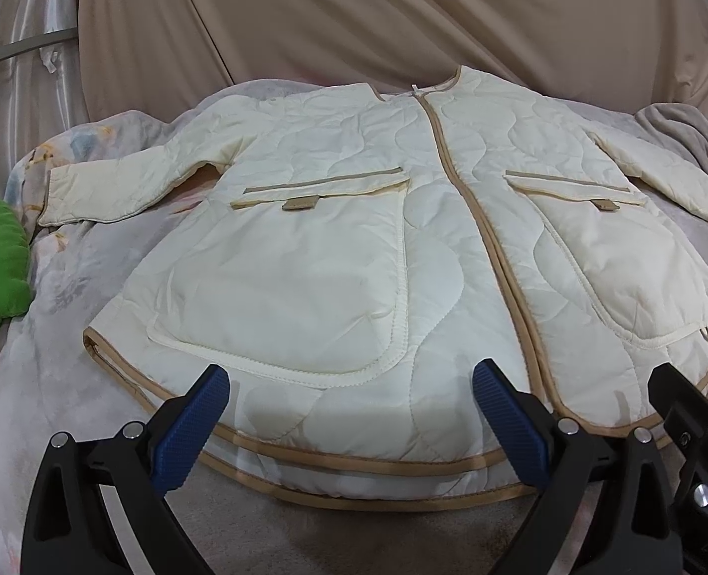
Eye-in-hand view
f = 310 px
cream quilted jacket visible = True
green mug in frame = False
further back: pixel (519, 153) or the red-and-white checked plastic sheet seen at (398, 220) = Not visible
